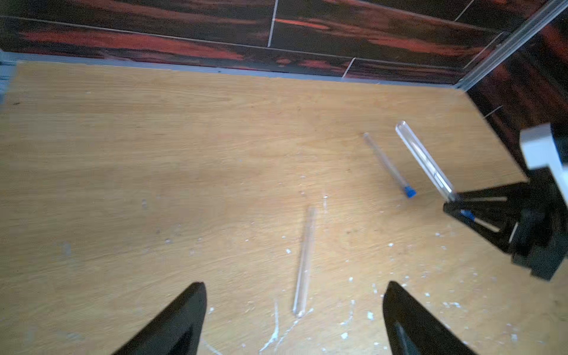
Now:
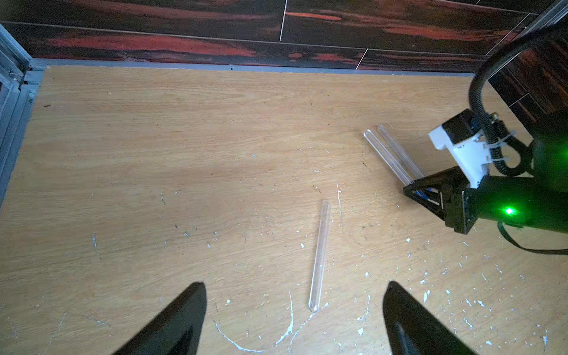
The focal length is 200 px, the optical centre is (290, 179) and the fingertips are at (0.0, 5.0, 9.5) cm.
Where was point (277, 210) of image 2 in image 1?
[263, 215]
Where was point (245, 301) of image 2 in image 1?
[229, 309]
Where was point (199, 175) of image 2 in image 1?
[184, 180]
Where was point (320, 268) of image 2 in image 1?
[306, 273]
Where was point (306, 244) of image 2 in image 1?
[292, 250]
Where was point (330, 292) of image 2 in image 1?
[315, 298]
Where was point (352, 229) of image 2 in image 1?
[337, 234]
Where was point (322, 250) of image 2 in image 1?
[308, 256]
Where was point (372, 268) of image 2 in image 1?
[356, 273]
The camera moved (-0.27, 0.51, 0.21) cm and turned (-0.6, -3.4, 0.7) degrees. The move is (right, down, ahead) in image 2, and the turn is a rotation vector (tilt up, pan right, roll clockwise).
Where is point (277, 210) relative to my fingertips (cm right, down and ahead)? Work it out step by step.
In image 1: (263, 215)
Lens distortion: small
Corrected for the turn = (263, 215) rotated by (0.6, 3.4, -0.7) degrees = (275, 213)
Shift in y = 213 - 210 = 3 px, too small to triangulate
Estimated depth: about 31.4 cm
Right of the camera: about -2.1 cm
Down from the camera: about 4.5 cm
Offset = (right, down, depth) - fingertips = (-2.1, 4.5, 31.4) - (0.0, 5.0, 9.5) = (-2.1, -0.5, 21.9) cm
Would closing now pinch that exact spot? no
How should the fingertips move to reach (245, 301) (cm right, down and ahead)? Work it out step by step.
In image 1: (229, 309)
Lens distortion: small
Corrected for the turn = (229, 309) rotated by (0.6, 3.4, -0.7) degrees = (244, 305)
Shift in y = 305 - 301 = 4 px, too small to triangulate
Estimated depth: about 25.4 cm
Right of the camera: about -5.8 cm
Down from the camera: about 14.6 cm
Offset = (right, down, depth) - fingertips = (-5.8, 14.6, 25.4) - (0.0, 5.0, 9.5) = (-5.8, 9.6, 15.9) cm
Would closing now pinch that exact spot? no
